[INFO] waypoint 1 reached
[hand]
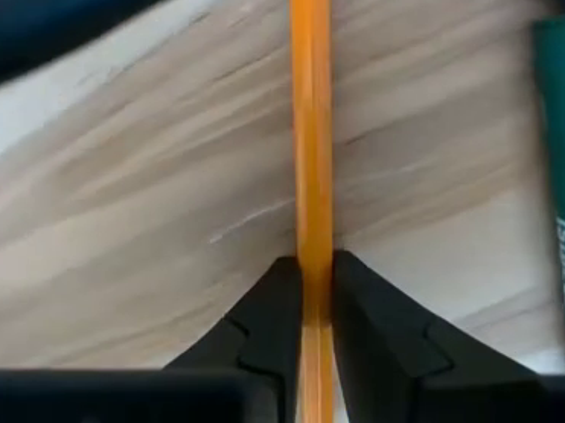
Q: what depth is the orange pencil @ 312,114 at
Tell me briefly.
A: It's 8.6 centimetres away.
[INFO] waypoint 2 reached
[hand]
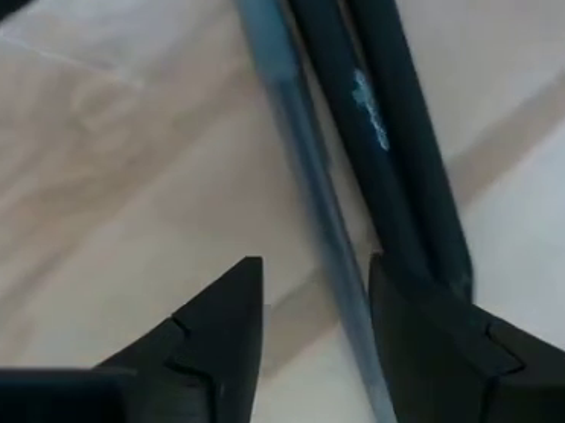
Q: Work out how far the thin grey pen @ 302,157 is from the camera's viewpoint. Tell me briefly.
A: 11.6 centimetres or so.
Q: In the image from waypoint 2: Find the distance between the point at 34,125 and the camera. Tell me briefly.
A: Approximately 11.1 centimetres.
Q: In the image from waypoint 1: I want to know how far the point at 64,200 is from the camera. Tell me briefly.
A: Somewhere near 9.4 centimetres.
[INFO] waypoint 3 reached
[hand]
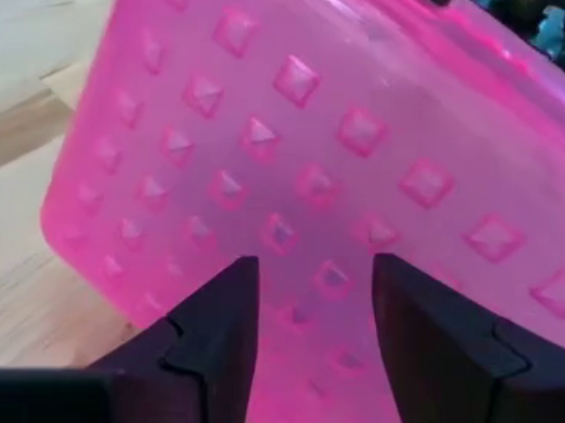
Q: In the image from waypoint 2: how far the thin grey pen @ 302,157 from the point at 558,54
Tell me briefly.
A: 6.9 centimetres or so.
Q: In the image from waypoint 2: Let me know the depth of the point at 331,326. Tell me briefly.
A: Close to 13.0 centimetres.
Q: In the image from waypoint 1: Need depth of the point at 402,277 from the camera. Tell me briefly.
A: Looks like 9.8 centimetres.
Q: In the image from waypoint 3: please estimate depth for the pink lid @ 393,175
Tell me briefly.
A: Close to 12.6 centimetres.
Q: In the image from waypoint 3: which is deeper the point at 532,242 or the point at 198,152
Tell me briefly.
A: Farther: the point at 198,152
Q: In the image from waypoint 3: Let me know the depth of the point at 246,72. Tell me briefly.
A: 13.0 centimetres from the camera.
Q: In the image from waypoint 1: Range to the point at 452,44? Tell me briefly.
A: The depth is 8.5 centimetres.
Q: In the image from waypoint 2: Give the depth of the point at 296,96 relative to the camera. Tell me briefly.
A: 11.2 centimetres, roughly.
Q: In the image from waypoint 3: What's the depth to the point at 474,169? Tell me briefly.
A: Depth: 11.8 centimetres.
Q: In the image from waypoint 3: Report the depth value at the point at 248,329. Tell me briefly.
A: Depth: 8.8 centimetres.
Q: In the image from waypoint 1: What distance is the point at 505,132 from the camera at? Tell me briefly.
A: It's roughly 8.9 centimetres from the lens.
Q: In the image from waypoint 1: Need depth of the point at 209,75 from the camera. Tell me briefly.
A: Estimated at 8.7 centimetres.
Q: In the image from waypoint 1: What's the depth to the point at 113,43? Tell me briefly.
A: 8.6 centimetres or so.
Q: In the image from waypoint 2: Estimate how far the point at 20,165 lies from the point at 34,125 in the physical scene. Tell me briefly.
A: It's about 1.0 centimetres.
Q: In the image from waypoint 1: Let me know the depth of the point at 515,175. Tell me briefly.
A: Roughly 9.1 centimetres.
